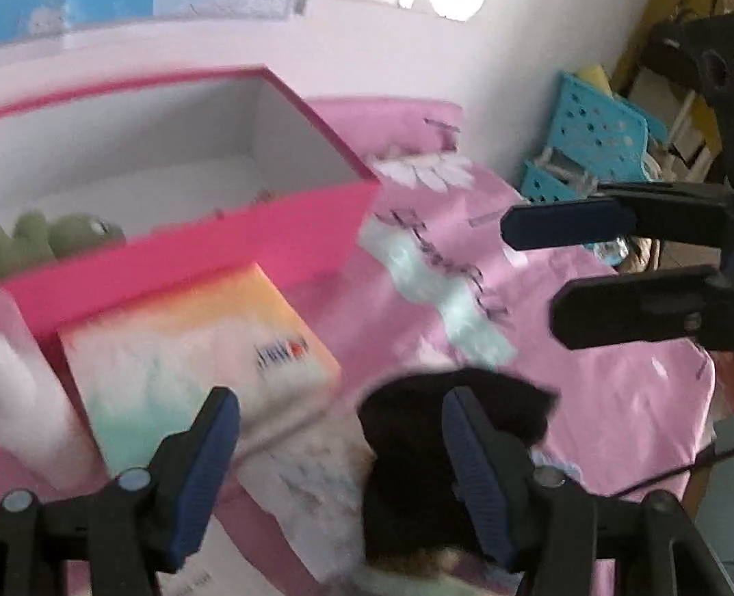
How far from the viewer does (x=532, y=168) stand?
33.63 inches

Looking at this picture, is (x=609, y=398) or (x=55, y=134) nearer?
(x=55, y=134)

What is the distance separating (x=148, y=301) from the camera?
19.9 cm

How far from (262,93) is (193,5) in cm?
10.5

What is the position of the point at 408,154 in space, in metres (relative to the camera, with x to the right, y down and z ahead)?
(0.060, -0.201, 0.567)

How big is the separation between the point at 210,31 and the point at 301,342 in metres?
0.290

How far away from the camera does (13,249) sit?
16.4 centimetres

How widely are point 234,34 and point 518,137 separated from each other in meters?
0.641

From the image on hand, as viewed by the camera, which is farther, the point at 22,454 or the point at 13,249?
the point at 13,249

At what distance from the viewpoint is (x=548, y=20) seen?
1.874ft

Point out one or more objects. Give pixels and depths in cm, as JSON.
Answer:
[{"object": "pastel tissue pack", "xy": [199, 355], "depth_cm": 18.6}, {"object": "open pink box", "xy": [192, 252], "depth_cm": 20.2}, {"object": "white bottle", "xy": [1, 382], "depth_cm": 10.6}, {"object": "green plush", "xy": [28, 238], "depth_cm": 17.4}]

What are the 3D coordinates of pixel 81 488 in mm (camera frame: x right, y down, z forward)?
(-147, 101, 166)

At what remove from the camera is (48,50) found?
0.688ft

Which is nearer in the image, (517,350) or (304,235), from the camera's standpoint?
(304,235)

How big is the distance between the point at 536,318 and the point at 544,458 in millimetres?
141

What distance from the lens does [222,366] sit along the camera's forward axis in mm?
186

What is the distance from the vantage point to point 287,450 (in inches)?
8.50

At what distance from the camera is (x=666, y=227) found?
139 millimetres
